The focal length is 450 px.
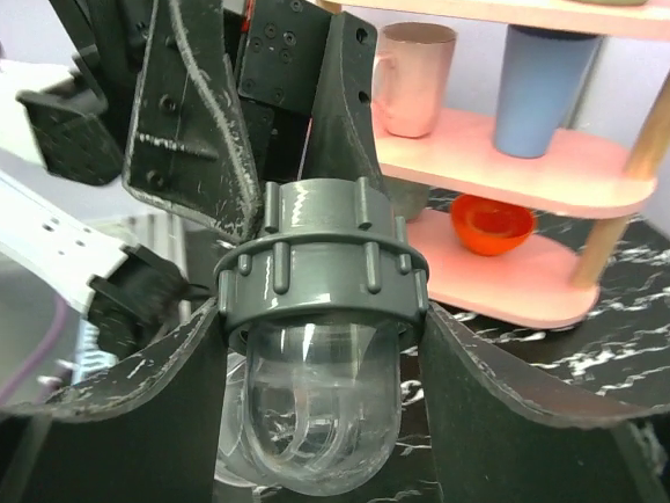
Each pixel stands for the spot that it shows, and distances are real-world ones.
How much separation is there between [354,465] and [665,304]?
0.655m

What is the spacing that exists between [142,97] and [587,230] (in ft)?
2.421

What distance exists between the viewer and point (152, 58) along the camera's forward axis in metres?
0.170

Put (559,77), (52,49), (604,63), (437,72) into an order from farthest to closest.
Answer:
(604,63) → (52,49) → (437,72) → (559,77)

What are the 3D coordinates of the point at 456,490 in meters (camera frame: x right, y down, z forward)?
(0.028, 0.056, 0.105)

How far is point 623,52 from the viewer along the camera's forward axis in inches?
28.75

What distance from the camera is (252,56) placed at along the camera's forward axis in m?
0.196

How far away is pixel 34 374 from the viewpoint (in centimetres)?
50.0

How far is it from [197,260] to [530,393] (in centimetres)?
62.9

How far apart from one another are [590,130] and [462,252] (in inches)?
16.12

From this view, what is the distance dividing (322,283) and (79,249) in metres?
0.369

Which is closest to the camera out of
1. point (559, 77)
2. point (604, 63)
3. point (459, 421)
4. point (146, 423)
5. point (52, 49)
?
point (146, 423)

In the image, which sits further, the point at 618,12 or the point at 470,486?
the point at 618,12

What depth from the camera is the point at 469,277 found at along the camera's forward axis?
59.6cm

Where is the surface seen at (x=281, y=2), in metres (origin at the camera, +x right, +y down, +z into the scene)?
(-0.023, -0.109, 0.197)

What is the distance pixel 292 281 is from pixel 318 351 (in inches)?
0.76

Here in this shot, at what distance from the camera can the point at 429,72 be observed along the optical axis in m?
0.477

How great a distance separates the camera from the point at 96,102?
27.0 centimetres

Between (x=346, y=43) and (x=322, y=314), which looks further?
(x=346, y=43)

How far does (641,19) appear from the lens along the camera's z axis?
0.341 m

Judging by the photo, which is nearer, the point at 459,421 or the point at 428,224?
the point at 459,421

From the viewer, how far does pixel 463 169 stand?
1.586 ft

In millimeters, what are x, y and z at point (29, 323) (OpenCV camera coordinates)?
(-381, 90, 558)
